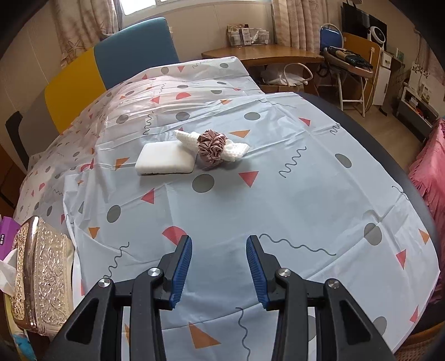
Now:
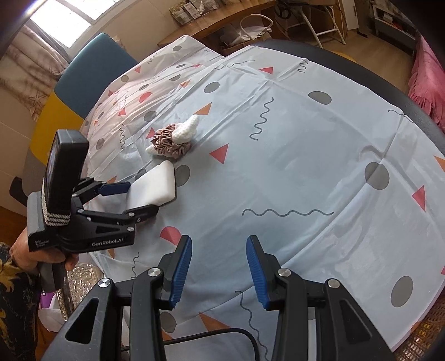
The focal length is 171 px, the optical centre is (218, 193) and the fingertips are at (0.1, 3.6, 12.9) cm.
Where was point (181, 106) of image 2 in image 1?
[218, 120]
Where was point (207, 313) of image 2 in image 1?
[199, 325]
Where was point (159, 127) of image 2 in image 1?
[191, 130]
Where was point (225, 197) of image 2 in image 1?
[244, 216]
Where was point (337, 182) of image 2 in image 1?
[342, 231]
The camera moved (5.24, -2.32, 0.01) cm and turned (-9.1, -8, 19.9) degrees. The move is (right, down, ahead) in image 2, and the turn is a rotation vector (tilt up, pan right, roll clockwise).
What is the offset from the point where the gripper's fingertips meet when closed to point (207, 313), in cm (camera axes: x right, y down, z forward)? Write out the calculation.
Same point in image 1: (199, 325)
Lens distortion: too large to triangulate
Depth by eye ≈ 15.0 cm
Right of the camera ≈ -1.1 cm
Down from the camera ≈ 12.8 cm
Offset = (right, down, depth) - fingertips = (-1.1, 12.8, 15.0) - (0.1, 3.6, 12.9) = (-1.2, 9.2, 2.1) cm
Is that point where the fingertips would close? no
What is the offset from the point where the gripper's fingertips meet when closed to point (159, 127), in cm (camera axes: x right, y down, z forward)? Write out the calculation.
Same point in image 1: (191, 130)
Lens distortion: too large to triangulate
Depth by eye ≈ 29.2 cm
Right of the camera ≈ -11.1 cm
Down from the camera ≈ -12.6 cm
Offset = (right, down, depth) - fingertips = (-11.1, -12.6, 29.2) - (0.1, 3.6, 12.9) = (-11.2, -16.2, 16.3) cm
Is that point where the fingertips would close? no
